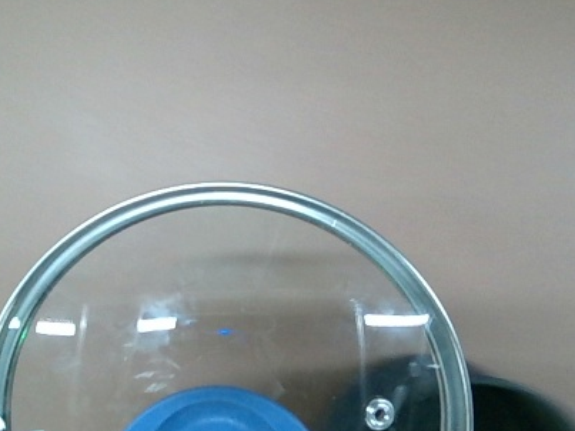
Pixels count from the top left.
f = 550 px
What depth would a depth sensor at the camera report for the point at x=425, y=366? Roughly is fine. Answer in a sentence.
The point at x=425, y=366 has a depth from the camera of 0.20 metres.
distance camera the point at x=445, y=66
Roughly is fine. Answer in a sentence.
Along the camera's viewing axis, the point at x=445, y=66 is 0.39 metres out.
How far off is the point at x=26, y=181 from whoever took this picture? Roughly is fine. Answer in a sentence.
Measured from the camera, the point at x=26, y=181 is 0.37 metres away.
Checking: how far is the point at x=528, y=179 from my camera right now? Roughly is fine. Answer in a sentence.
The distance from the camera to the point at x=528, y=179 is 0.40 metres.
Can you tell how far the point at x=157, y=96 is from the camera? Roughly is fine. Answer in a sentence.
Measured from the camera, the point at x=157, y=96 is 0.38 metres away.
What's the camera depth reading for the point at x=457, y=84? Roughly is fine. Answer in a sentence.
Judging by eye, the point at x=457, y=84 is 0.39 metres from the camera.
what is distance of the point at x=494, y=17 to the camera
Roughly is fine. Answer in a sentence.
Seen from the camera, the point at x=494, y=17 lies at a depth of 0.40 metres.
